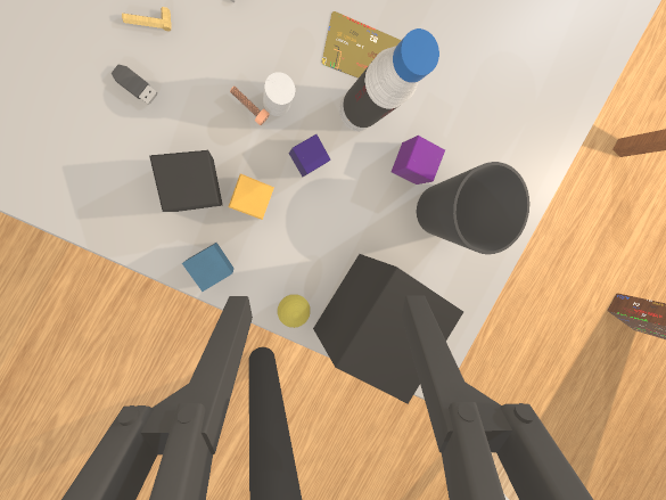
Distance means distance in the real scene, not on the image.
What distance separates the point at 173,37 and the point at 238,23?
0.203 feet

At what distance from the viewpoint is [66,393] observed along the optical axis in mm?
906

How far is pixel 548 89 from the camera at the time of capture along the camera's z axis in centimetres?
40.5

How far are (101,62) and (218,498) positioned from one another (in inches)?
52.90

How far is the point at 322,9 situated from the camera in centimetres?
31.9

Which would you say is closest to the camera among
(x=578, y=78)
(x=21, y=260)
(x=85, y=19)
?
(x=85, y=19)

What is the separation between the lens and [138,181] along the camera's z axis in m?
0.29

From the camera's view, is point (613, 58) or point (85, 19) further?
point (613, 58)

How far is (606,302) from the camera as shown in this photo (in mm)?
1481

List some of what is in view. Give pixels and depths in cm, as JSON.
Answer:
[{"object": "cube", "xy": [208, 267], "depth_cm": 28.6}, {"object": "cylinder", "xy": [278, 93], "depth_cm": 28.3}, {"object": "bottle", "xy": [389, 80], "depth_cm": 23.9}, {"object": "ball", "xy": [294, 311], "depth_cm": 31.0}, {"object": "block", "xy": [309, 155], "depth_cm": 30.3}, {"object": "box", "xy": [377, 326], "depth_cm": 26.9}]

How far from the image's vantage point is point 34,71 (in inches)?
10.30

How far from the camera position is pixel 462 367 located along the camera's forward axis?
1.30m

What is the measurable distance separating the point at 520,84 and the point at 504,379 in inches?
53.78

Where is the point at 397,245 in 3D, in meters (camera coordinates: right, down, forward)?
(0.079, -0.005, 0.372)

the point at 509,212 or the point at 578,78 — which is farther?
the point at 578,78

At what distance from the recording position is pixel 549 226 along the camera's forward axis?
4.372ft

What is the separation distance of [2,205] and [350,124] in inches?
12.96

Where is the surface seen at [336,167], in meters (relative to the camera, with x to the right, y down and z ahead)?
(0.004, -0.091, 0.341)
